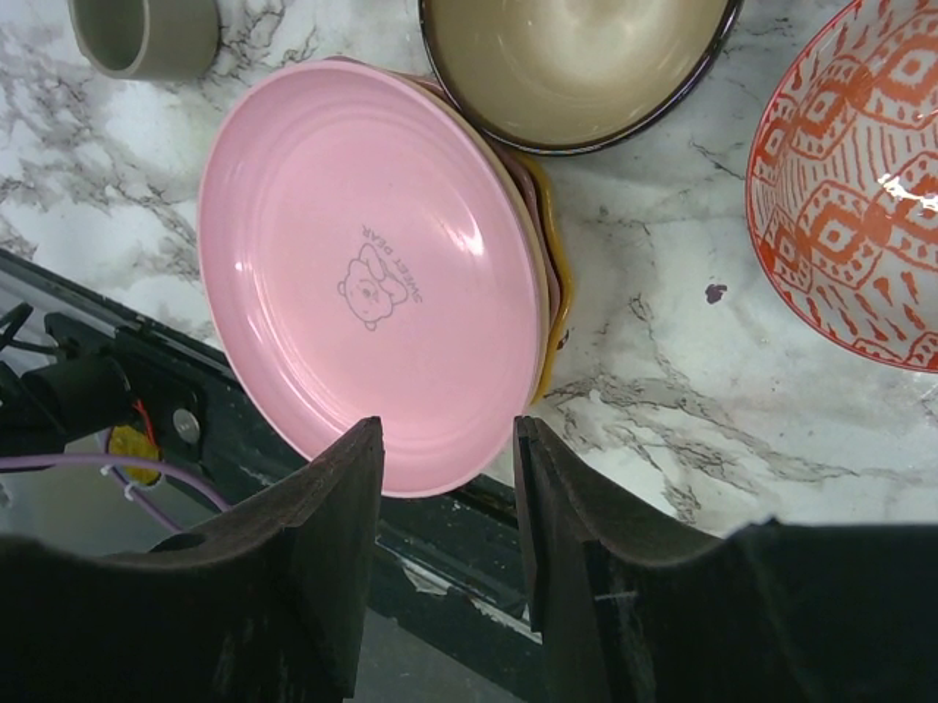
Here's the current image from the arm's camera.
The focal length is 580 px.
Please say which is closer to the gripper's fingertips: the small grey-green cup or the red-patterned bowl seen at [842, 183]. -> the red-patterned bowl
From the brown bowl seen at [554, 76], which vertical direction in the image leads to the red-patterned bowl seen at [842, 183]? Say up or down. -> down
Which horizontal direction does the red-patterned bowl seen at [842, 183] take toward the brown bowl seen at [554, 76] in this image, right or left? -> left
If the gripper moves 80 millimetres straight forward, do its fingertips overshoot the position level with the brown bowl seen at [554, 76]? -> no
